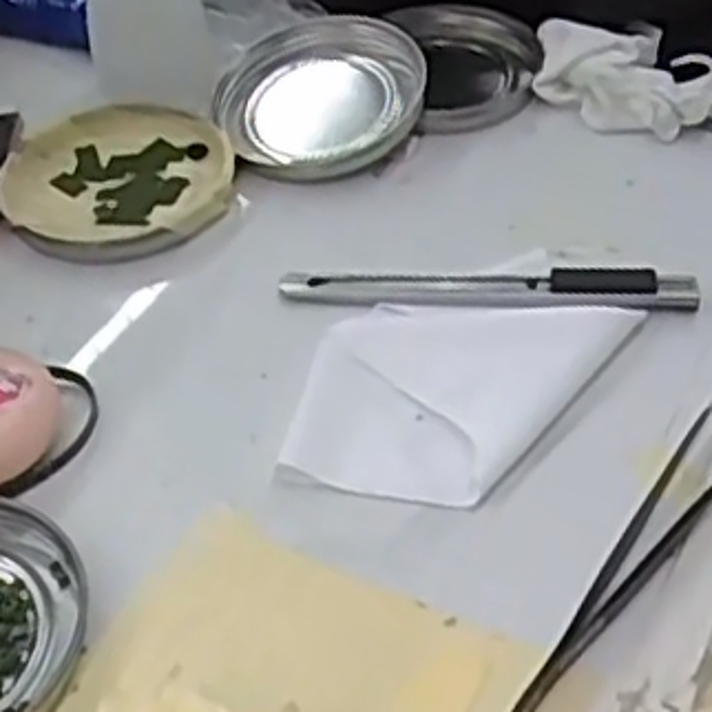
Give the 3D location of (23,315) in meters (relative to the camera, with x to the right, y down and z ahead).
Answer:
(-0.106, -0.013, 0.412)

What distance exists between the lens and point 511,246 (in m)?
0.41

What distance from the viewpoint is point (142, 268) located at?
1.379 ft

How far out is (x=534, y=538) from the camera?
1.088ft

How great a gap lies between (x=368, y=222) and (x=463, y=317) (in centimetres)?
5.6

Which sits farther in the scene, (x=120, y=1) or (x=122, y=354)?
(x=120, y=1)

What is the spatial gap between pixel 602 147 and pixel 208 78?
0.492ft

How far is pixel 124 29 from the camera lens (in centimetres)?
47.5

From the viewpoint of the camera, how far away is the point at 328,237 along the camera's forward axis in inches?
16.73

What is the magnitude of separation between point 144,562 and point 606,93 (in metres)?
0.24

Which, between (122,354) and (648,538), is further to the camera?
(122,354)

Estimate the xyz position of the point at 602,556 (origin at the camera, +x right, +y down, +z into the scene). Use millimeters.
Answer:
(62, 50, 328)

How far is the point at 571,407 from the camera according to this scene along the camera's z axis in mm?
361

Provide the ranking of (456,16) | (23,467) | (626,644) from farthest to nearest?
1. (456,16)
2. (23,467)
3. (626,644)

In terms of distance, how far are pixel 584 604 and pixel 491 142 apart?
0.20 meters

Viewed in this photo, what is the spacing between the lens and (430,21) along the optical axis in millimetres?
514

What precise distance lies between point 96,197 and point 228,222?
2.04 inches

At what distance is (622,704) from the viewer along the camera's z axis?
30.0 centimetres

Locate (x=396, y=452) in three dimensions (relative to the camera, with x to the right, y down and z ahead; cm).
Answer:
(1.1, 2.6, 35.8)

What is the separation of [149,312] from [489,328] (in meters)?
0.11

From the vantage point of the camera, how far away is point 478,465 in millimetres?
348

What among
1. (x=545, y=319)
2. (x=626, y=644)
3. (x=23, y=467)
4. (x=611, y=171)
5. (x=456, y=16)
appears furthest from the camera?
(x=456, y=16)

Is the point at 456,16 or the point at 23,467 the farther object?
the point at 456,16
